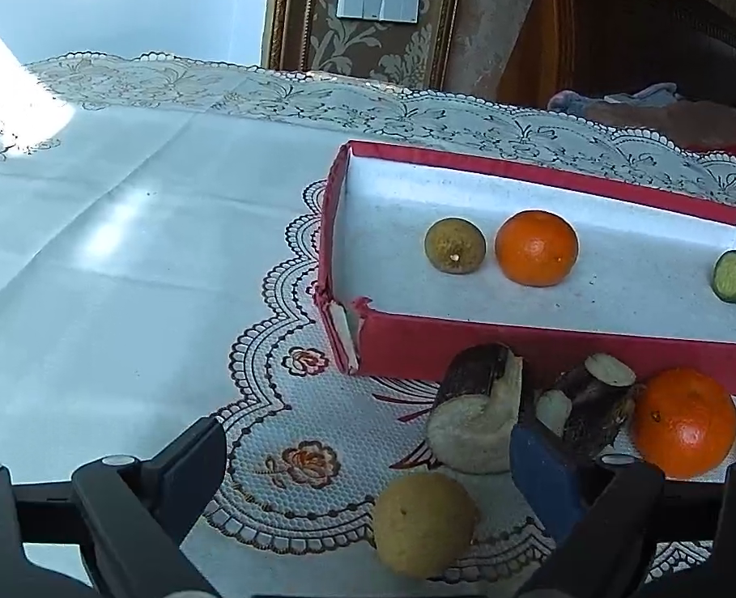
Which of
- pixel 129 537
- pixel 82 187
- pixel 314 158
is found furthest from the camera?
pixel 314 158

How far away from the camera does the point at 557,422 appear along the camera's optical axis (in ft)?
0.616

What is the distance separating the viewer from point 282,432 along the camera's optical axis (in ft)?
0.654

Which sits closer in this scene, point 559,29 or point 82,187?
point 82,187

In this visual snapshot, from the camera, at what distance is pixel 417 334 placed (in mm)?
210

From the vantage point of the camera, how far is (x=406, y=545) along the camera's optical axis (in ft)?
0.488

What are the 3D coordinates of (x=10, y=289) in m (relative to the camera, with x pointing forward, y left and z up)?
(0.236, 0.159, 0.003)

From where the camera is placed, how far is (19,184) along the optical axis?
32.6cm

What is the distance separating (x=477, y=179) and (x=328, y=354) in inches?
7.72

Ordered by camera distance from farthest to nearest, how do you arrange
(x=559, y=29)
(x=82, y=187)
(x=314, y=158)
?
1. (x=559, y=29)
2. (x=314, y=158)
3. (x=82, y=187)

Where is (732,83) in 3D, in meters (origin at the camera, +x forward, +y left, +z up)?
(2.121, -1.553, 0.906)

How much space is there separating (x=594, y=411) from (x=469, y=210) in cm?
22.1

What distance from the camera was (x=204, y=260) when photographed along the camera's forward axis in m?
0.284

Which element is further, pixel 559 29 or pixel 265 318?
pixel 559 29

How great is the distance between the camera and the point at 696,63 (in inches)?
70.14

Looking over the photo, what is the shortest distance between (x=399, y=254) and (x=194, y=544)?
19.9 centimetres

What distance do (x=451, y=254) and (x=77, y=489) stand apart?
23.5 cm

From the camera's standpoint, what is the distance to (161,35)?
0.802m

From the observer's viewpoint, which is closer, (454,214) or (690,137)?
(454,214)

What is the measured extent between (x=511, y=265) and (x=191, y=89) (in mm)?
410

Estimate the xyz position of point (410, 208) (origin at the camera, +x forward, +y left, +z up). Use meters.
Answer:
(0.372, -0.027, 0.056)

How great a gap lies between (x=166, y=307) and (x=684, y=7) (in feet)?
6.737

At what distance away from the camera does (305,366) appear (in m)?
0.231
